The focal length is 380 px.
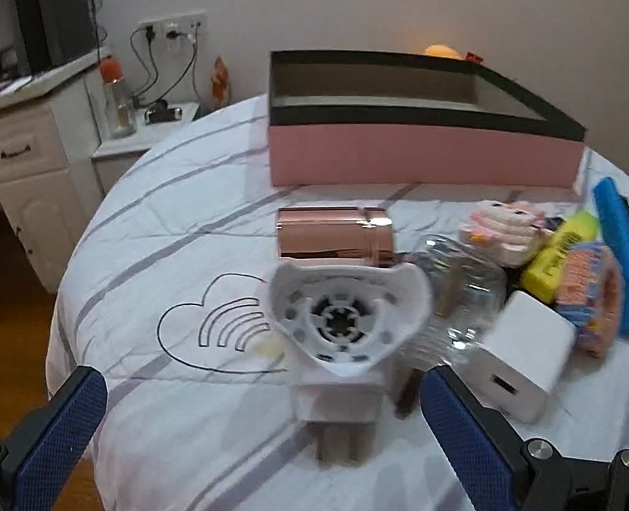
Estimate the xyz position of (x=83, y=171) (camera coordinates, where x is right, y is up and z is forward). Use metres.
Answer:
(-0.662, 0.251, 0.934)

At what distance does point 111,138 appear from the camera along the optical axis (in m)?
1.058

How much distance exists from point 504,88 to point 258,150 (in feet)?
1.003

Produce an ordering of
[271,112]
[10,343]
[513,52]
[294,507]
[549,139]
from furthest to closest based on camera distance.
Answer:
1. [513,52]
2. [10,343]
3. [549,139]
4. [271,112]
5. [294,507]

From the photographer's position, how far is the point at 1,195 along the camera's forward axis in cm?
82.7

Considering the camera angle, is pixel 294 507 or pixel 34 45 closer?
pixel 294 507

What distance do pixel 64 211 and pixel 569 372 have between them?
1.163 metres

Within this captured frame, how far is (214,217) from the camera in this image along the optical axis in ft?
0.749

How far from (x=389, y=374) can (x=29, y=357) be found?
3.988 feet

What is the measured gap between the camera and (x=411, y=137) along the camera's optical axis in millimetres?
251

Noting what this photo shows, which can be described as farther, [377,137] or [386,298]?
[377,137]

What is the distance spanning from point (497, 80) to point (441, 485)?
17.36 inches

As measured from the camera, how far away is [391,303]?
0.398 ft

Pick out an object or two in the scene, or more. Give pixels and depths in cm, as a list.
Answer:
- white charger block [525, 353]: 12.7 cm
- striped white cloth [208, 470]: 11.3 cm
- rose-gold cylinder [334, 233]: 15.2 cm

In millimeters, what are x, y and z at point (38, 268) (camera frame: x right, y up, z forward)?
(-922, -42, 1031)

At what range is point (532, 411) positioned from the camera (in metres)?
0.117

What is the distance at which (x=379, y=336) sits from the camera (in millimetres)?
118

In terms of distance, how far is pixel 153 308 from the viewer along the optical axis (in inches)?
6.64
